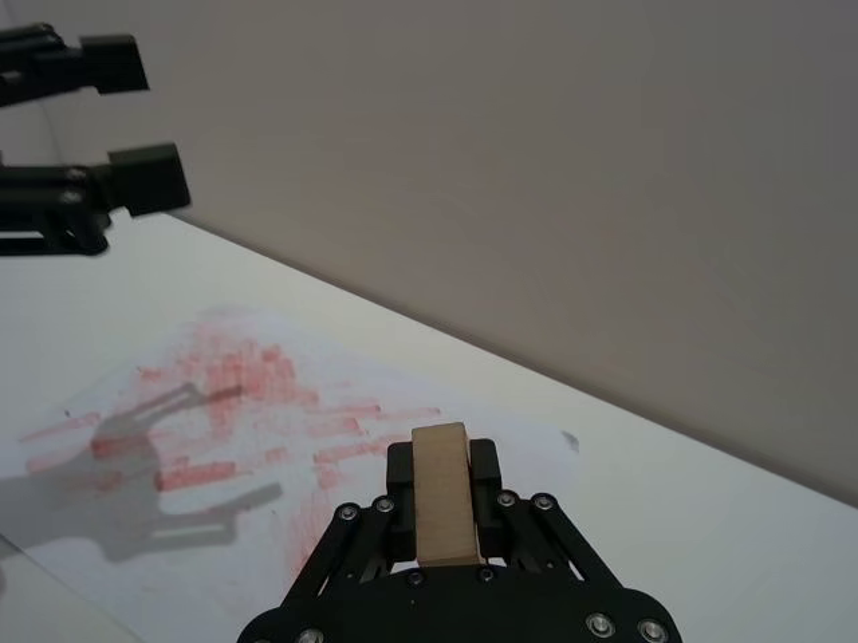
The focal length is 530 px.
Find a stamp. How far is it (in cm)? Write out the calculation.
Pixel: (443, 524)
Opposite edges: (414, 496), (469, 493)
Apparent size = sqrt((469 - 414)^2 + (496 - 493)^2) = 55 px
True size ≈ 1.6 cm
Distance = focal length * true size / apparent size = 530 * 1.6 / 55 = 15.4 cm
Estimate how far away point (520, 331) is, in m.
0.373
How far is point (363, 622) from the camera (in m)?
0.101
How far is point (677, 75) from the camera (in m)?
0.245
